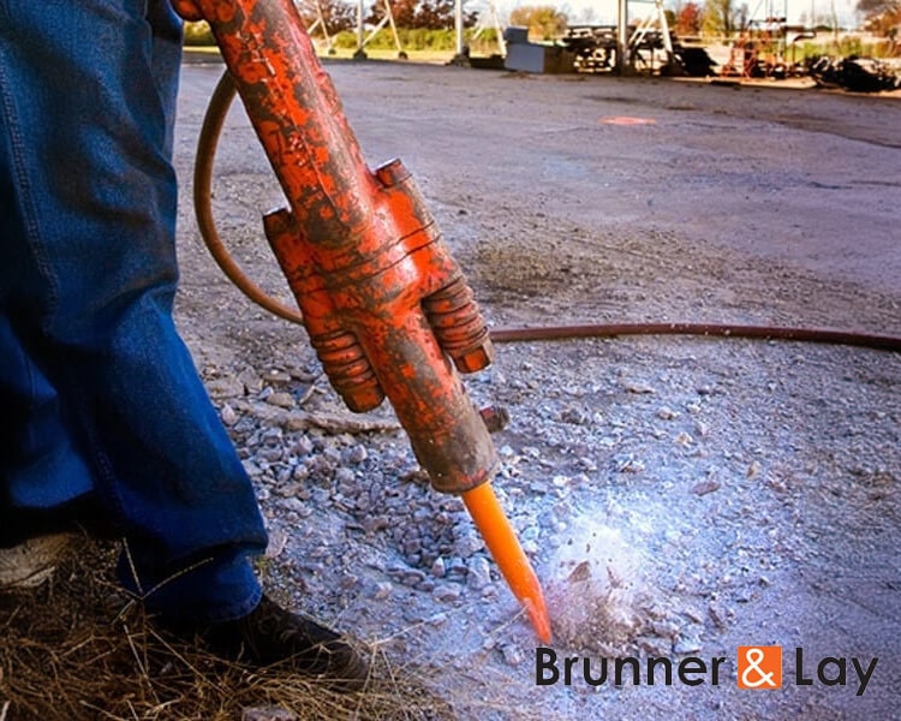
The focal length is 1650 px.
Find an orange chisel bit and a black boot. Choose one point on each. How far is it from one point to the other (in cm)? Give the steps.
Orange chisel bit: pixel (508, 555), depth ≈ 205.4 cm
Black boot: pixel (287, 644), depth ≈ 200.2 cm
Gap in the image plane ≈ 28.9 cm
Depth gap = 205.4 - 200.2 = 5.2 cm
Straight-line distance = sqrt(gap in the image plane^2 + depth gap^2) = sqrt(28.9^2 + 5.2^2) = 29.4 cm
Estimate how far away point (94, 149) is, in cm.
182.0
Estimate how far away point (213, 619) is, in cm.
199.7
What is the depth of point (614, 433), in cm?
268.1
